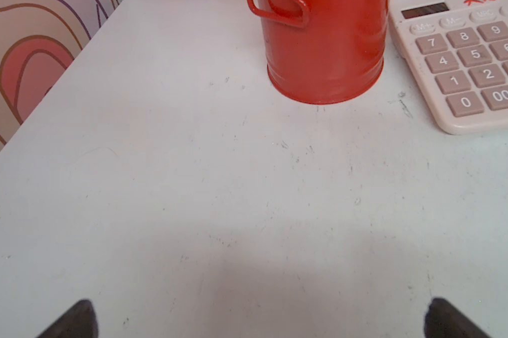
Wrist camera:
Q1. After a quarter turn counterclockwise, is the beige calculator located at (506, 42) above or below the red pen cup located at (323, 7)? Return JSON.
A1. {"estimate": "above"}

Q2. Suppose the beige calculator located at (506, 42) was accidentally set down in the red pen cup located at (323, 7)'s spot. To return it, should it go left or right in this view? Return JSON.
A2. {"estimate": "right"}

